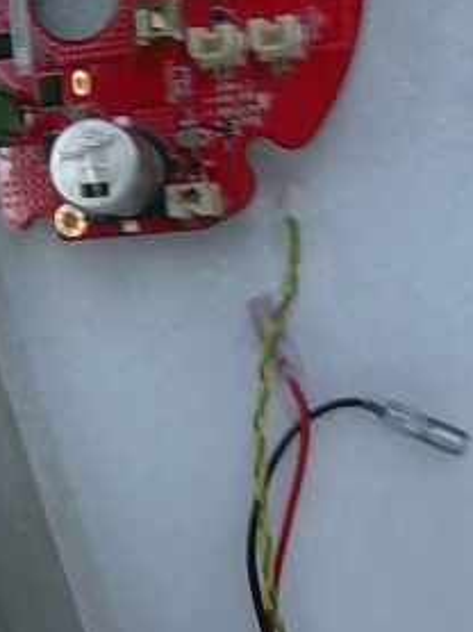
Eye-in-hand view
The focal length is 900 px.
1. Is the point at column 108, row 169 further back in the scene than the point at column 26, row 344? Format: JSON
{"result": false}
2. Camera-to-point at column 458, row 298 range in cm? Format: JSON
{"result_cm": 18}
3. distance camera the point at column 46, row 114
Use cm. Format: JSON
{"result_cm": 18}
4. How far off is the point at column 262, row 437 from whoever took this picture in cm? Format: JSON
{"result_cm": 18}
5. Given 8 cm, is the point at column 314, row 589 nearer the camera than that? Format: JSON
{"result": false}
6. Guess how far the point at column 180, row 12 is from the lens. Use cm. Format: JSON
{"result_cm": 17}
